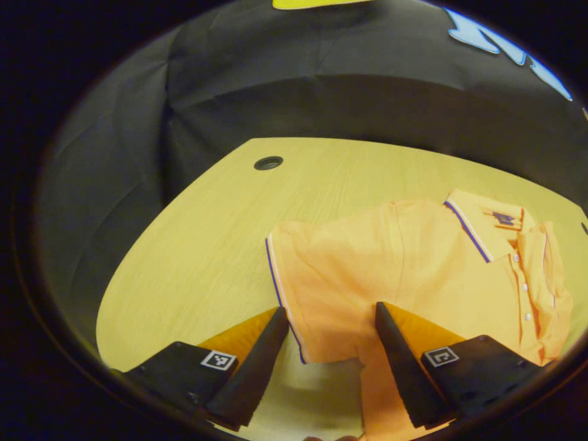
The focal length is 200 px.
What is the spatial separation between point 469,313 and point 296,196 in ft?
0.87

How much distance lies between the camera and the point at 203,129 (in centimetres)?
56.1

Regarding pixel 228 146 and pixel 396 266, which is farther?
pixel 228 146

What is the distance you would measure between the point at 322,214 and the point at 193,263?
17.5 centimetres

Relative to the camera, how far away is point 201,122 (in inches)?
21.28

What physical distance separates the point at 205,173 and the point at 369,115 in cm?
37.8

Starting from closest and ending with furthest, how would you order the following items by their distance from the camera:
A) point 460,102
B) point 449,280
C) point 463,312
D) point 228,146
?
point 463,312 → point 449,280 → point 460,102 → point 228,146

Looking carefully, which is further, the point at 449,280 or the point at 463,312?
the point at 449,280

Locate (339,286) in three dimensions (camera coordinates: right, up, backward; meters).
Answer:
(0.037, -0.064, -0.155)

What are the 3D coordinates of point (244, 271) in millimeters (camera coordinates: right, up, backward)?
(-53, -59, -194)

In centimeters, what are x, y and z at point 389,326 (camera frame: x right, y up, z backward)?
(5.8, -7.8, -9.6)

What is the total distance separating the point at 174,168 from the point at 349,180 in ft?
2.50

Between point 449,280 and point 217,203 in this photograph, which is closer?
point 449,280

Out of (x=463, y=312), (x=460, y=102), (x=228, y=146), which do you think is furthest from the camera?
(x=228, y=146)

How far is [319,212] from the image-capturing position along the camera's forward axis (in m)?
0.24

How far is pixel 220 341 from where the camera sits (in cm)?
9.0

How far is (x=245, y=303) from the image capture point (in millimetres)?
167

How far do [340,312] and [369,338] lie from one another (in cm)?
3.5

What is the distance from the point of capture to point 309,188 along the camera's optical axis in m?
0.28

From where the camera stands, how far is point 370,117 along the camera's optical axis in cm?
34.7

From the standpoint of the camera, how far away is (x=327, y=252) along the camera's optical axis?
17.6 centimetres

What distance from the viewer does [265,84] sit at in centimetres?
37.2

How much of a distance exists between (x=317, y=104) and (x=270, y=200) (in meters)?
0.30
